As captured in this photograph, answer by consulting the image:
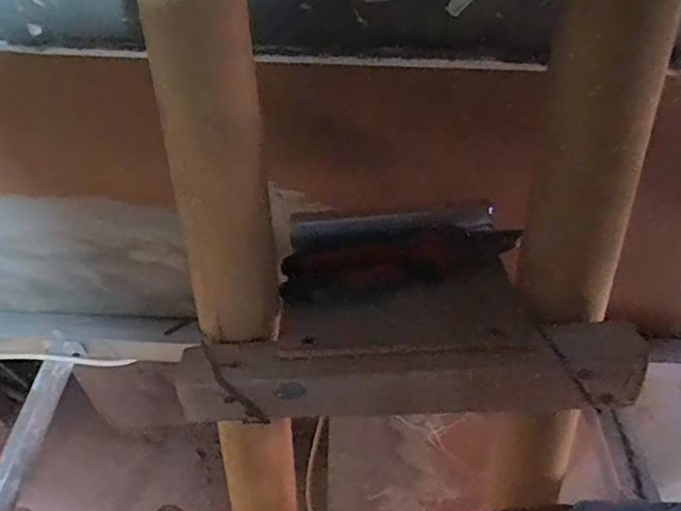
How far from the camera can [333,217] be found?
1.476 feet

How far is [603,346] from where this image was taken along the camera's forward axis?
0.378 meters

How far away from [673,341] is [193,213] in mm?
547

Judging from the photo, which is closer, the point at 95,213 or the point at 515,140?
the point at 515,140

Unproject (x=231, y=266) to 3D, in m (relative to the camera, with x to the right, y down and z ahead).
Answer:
(-0.075, 0.008, 0.375)

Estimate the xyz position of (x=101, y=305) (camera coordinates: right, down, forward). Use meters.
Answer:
(-0.268, 0.057, 0.610)

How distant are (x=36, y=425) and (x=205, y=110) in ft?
1.374

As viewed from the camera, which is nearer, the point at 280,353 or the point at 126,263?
the point at 280,353

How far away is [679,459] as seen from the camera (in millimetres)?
859

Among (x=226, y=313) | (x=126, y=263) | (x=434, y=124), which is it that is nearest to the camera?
(x=226, y=313)

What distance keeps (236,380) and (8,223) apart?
1.107ft

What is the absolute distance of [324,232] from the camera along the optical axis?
0.452 m

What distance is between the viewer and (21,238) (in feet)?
1.833

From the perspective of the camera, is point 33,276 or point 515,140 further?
point 33,276

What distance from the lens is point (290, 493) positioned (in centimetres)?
51.1

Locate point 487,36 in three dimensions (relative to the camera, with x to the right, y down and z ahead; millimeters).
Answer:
(103, -153, 382)

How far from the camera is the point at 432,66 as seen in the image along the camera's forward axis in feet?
1.304

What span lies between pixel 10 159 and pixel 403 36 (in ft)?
1.199

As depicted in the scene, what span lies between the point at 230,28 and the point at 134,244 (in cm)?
30.8

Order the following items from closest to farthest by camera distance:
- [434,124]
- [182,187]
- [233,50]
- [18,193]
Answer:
[233,50], [182,187], [434,124], [18,193]

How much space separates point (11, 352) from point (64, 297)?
3.55 inches

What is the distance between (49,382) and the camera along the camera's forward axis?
582 millimetres

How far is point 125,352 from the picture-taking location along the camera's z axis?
2.042ft
